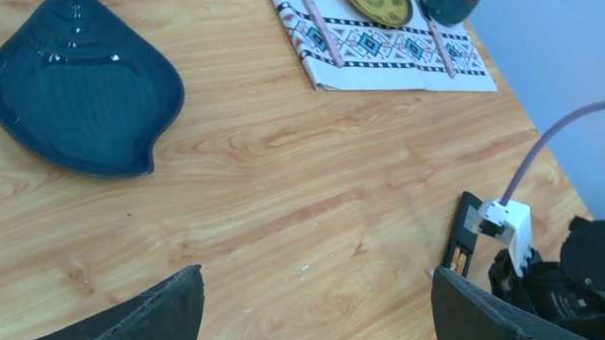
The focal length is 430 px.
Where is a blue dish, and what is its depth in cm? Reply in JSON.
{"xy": [82, 82], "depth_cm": 40.0}
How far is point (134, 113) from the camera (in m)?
0.41
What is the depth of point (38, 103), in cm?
37.0
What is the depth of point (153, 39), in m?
0.47
